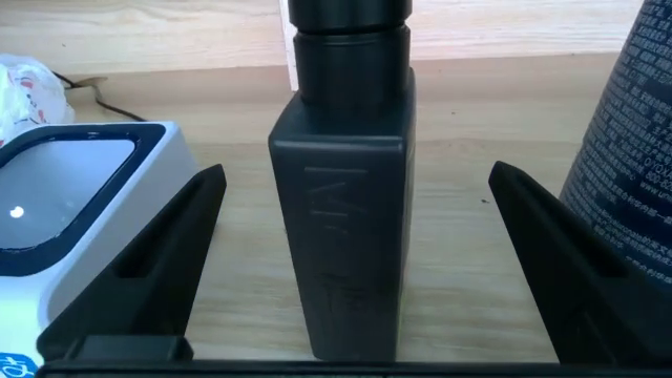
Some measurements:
The depth of point <452, 229> is 0.195 m.
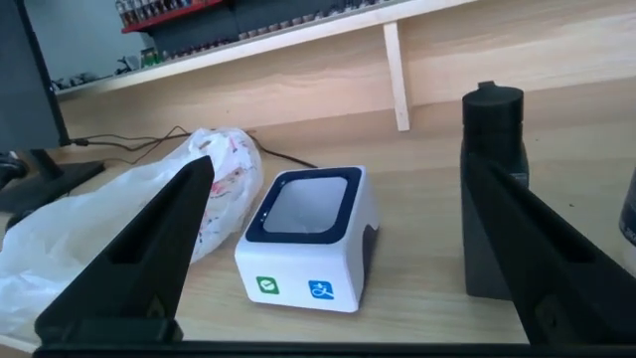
The depth of point <378, 96> is 0.563 m.
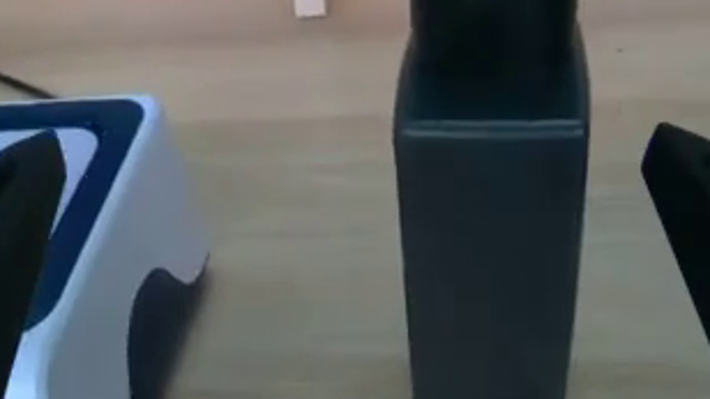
The depth of point <107, 370> is 0.184 m.
